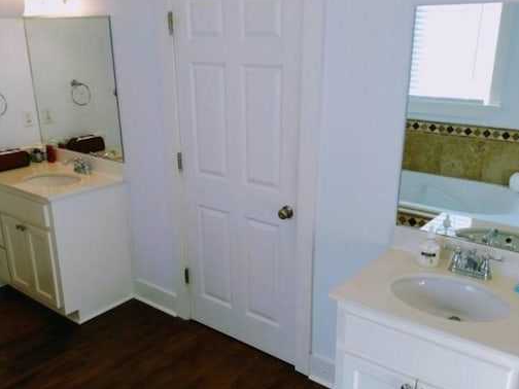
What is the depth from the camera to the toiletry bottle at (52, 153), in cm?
361.5
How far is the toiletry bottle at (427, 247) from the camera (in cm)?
195.0
